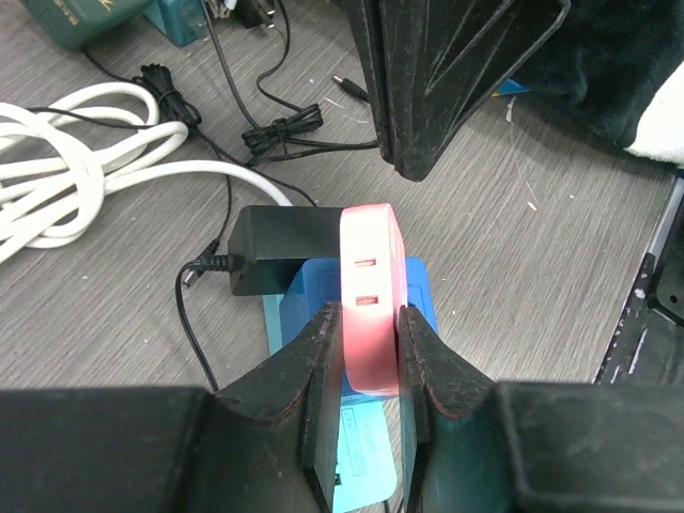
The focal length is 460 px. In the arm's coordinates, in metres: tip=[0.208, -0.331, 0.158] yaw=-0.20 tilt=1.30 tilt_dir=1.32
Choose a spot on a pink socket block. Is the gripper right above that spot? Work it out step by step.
Pink socket block: pixel (374, 278)
Going straight down, the gripper lands at: (368, 314)
Gap right in the picture ~ 0.000 m
Gap up in the picture ~ 0.008 m
Picture right, in the arm's axes = (cos(yaw), sin(yaw)) = (cos(-0.20), sin(-0.20)) = (0.980, -0.199)
Picture up, in the arm's axes = (-sin(yaw), cos(yaw)) = (0.199, 0.980)
Move = gap right * picture right + gap up * picture up = 0.000 * (0.980, -0.199) + 0.008 * (0.199, 0.980) = (0.002, 0.008) m
Goal = tip + move = (0.208, -0.331) + (0.002, 0.008) = (0.210, -0.323) m
Distance to move = sqrt(0.002**2 + 0.008**2) = 0.008 m
Lined up (within 0.02 m)? 0.008 < 0.02, so yes
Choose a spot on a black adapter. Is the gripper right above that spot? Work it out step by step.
Black adapter: pixel (283, 235)
Going straight down, the gripper lands at: (368, 314)
Gap right in the picture ~ -0.030 m
Gap up in the picture ~ 0.052 m
Picture right, in the arm's axes = (cos(yaw), sin(yaw)) = (cos(-0.20), sin(-0.20)) = (0.980, -0.199)
Picture up, in the arm's axes = (-sin(yaw), cos(yaw)) = (0.199, 0.980)
Move = gap right * picture right + gap up * picture up = -0.030 * (0.980, -0.199) + 0.052 * (0.199, 0.980) = (-0.019, 0.057) m
Goal = tip + move = (0.208, -0.331) + (-0.019, 0.057) = (0.189, -0.274) m
Distance to move = sqrt((-0.019)**2 + 0.057**2) = 0.060 m
Lined up (within 0.02 m)? 0.060 >= 0.02, so no
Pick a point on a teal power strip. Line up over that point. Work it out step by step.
Teal power strip: pixel (364, 472)
Going straight down, the gripper lands at: (368, 314)
Gap right in the picture ~ 0.019 m
Gap up in the picture ~ -0.048 m
Picture right, in the arm's axes = (cos(yaw), sin(yaw)) = (cos(-0.20), sin(-0.20)) = (0.980, -0.199)
Picture up, in the arm's axes = (-sin(yaw), cos(yaw)) = (0.199, 0.980)
Move = gap right * picture right + gap up * picture up = 0.019 * (0.980, -0.199) + (-0.048) * (0.199, 0.980) = (0.009, -0.051) m
Goal = tip + move = (0.208, -0.331) + (0.009, -0.051) = (0.217, -0.382) m
Distance to move = sqrt(0.009**2 + (-0.051)**2) = 0.052 m
Lined up before the move (within 0.02 m)? 0.052 >= 0.02, so no
